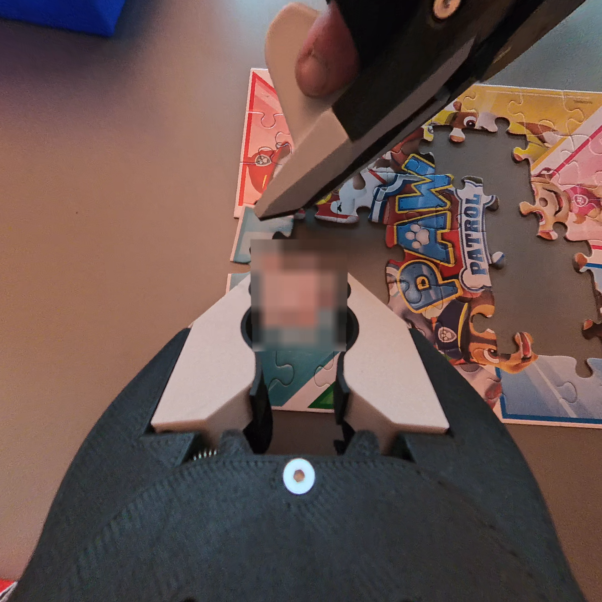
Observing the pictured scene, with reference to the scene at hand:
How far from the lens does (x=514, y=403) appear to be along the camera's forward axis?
146 millimetres

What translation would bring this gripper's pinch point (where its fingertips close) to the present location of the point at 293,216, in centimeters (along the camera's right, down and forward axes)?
(-0.5, -3.9, 1.1)

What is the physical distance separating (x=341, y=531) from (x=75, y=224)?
0.682 ft

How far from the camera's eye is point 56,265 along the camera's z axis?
0.504ft

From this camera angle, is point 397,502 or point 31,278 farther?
point 31,278

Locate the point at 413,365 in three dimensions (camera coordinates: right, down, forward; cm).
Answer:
(3.5, 2.0, 7.8)

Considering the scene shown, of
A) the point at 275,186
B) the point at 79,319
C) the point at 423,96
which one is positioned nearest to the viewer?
the point at 423,96

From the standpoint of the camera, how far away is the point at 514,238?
0.17 metres

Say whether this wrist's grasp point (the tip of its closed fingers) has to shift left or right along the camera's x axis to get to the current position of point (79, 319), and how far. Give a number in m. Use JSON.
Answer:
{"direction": "left", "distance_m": 0.130}

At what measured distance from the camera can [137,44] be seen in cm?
18.5

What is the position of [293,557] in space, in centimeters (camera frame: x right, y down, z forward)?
(-0.1, 4.0, 4.0)

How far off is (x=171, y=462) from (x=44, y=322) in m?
0.15

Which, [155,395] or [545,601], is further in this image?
[155,395]

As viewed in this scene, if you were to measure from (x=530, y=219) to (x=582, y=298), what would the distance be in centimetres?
5.9

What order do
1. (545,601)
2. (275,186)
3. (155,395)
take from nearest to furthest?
(545,601), (155,395), (275,186)

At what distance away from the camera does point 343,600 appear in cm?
3.6

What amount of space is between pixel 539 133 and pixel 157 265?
0.28m

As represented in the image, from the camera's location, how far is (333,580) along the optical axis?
3.8 centimetres

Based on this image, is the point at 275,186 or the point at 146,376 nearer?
the point at 146,376

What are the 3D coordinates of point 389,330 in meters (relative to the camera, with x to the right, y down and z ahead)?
(0.032, 0.011, 0.091)

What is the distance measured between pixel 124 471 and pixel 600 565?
23.2cm

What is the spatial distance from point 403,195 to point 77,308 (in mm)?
215

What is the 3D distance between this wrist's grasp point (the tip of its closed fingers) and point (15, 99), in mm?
233

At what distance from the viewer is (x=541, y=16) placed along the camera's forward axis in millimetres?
89

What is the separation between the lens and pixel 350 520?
4.3cm

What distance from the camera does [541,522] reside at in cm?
4.6

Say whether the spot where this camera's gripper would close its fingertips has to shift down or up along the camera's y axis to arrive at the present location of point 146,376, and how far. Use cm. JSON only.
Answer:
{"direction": "down", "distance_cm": 3.8}
